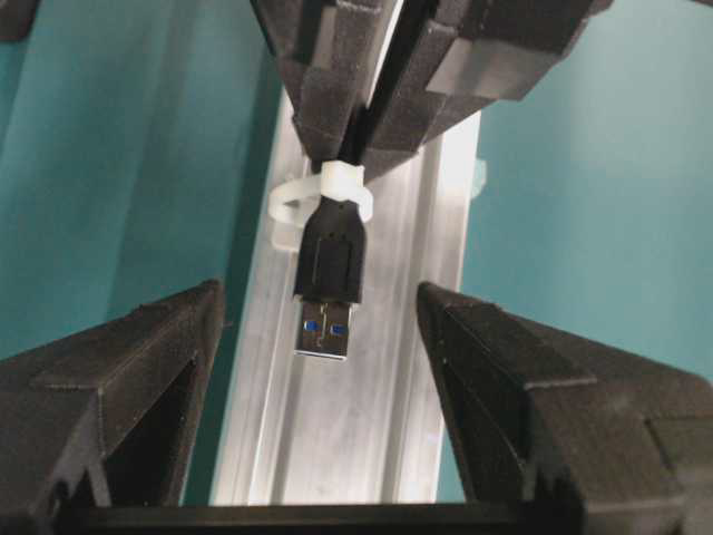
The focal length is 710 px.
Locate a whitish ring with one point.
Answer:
(292,203)

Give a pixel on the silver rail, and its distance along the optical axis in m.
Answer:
(335, 447), 0.201 m

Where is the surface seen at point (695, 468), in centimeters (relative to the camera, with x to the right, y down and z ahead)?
(3.7, 2.1, 7.3)

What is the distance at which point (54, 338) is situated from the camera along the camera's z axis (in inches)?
8.47

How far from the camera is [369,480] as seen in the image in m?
0.20

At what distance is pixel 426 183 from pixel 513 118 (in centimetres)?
4.7

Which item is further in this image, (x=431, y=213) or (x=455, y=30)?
(x=431, y=213)

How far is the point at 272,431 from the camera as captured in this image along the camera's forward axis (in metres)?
0.20

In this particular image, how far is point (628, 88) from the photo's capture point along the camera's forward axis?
0.25 meters

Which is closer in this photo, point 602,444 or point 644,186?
point 602,444

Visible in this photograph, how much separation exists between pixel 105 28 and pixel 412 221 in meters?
0.12

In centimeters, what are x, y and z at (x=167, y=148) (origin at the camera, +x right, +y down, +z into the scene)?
(-5.7, -3.7, 23.1)

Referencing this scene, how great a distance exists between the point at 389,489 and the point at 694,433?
131 mm

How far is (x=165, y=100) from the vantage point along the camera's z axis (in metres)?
0.23

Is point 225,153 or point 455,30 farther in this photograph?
point 225,153

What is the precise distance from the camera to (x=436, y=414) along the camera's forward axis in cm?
20.4

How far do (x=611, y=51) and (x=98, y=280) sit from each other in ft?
0.63

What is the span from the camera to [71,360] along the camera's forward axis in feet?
0.32

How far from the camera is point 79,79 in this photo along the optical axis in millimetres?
234
